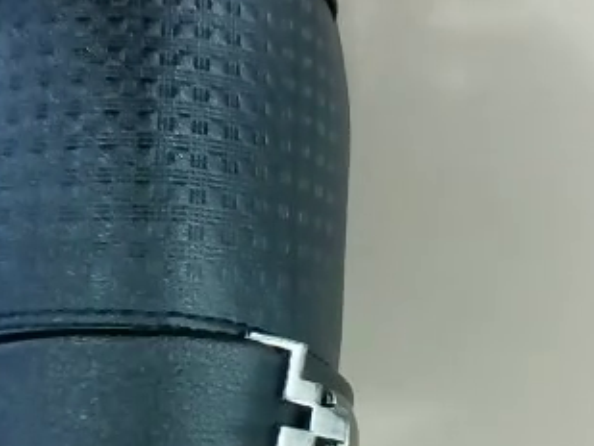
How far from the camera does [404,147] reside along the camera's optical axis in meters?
0.231

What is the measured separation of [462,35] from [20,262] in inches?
6.47

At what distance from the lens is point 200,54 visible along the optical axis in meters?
0.117

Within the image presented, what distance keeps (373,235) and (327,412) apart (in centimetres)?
12.7

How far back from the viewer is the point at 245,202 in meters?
0.116

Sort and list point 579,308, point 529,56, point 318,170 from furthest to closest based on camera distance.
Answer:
point 579,308 → point 529,56 → point 318,170

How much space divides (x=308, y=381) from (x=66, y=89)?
6.4 cm

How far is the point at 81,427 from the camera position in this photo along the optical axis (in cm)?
10.2

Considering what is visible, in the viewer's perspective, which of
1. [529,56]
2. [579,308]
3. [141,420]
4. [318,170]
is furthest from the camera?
[579,308]

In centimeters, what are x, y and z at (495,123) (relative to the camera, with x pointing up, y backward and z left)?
(3.4, -22.8, -6.6)

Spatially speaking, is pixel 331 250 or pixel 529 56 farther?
pixel 529 56

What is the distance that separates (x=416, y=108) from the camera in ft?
0.747

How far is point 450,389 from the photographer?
0.256 m

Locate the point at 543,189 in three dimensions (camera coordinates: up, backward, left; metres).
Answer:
(0.013, -0.234, -0.086)

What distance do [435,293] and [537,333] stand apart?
4.4 cm

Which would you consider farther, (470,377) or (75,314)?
(470,377)

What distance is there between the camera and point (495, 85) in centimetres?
22.5

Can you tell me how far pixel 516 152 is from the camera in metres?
0.231

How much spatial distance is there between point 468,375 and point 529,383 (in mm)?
26

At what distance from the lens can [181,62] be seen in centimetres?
11.6

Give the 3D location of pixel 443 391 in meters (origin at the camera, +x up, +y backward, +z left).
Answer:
(-0.064, -0.257, -0.056)

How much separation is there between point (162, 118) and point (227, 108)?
0.011 meters

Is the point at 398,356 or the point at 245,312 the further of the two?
the point at 398,356
